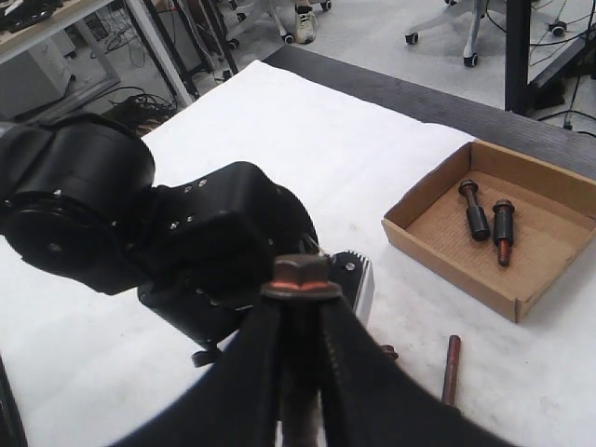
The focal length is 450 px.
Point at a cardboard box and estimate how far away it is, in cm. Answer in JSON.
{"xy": [446, 265], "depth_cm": 43.0}
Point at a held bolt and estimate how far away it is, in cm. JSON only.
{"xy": [300, 275], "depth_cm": 10.7}
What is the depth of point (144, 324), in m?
0.53
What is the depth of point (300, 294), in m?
0.10
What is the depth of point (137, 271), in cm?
24.4
